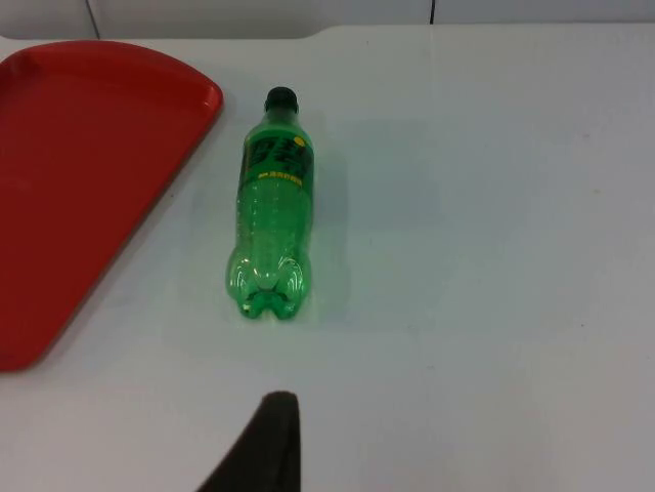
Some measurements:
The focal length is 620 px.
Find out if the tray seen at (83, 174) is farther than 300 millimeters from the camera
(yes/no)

yes

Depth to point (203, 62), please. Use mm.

Approximately 690 millimeters.

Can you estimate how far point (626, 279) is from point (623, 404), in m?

Just about 0.110 meters.

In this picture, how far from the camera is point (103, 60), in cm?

Point (103, 60) sits about 66.0 centimeters away.

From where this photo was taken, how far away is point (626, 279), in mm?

It's roughly 484 millimeters from the lens.

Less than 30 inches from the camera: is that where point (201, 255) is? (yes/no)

yes

